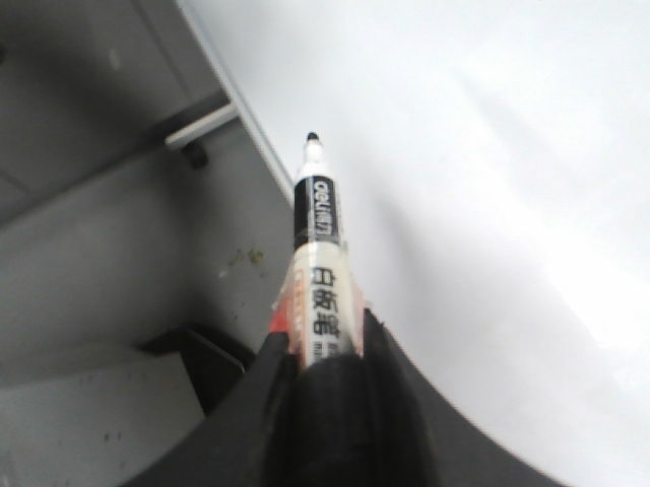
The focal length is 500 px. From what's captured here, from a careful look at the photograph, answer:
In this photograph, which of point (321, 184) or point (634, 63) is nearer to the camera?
point (321, 184)

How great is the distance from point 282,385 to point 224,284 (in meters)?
1.069

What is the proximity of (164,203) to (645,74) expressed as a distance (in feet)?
3.723

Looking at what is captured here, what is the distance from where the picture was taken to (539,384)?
0.902 feet

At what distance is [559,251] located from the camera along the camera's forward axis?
9.76 inches

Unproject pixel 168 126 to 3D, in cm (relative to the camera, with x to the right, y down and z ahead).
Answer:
(-37.9, -26.0, 123.9)

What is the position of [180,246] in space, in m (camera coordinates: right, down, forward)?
(-0.332, 0.034, 1.176)

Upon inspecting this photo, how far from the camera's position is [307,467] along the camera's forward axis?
0.064 meters

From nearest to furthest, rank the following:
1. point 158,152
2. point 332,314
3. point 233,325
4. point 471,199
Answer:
1. point 332,314
2. point 471,199
3. point 233,325
4. point 158,152

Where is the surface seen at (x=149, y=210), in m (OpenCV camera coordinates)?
(-0.415, -0.051, 1.213)

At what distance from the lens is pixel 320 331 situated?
0.114 metres

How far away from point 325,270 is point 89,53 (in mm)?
1089

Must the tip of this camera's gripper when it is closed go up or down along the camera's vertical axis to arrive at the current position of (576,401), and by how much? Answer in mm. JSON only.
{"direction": "down", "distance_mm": 55}

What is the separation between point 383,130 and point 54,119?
0.972 metres

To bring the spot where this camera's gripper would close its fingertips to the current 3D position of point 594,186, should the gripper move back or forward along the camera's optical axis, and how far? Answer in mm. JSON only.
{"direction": "forward", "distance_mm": 111}

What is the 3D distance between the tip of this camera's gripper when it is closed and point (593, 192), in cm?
17.2

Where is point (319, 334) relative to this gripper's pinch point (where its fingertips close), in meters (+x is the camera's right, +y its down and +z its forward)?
(-0.003, -0.009, -0.006)

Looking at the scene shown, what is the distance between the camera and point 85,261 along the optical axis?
3.891ft

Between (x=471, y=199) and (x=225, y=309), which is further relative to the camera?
(x=225, y=309)

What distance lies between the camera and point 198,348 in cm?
94.1

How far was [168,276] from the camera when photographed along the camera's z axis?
1154 mm

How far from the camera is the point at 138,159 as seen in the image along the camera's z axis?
1.254 meters

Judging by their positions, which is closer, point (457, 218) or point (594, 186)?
point (594, 186)

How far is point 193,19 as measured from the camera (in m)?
0.518

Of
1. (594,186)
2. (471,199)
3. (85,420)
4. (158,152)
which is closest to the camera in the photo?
(594,186)

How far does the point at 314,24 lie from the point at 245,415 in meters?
0.336

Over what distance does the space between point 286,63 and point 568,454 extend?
1.077 ft
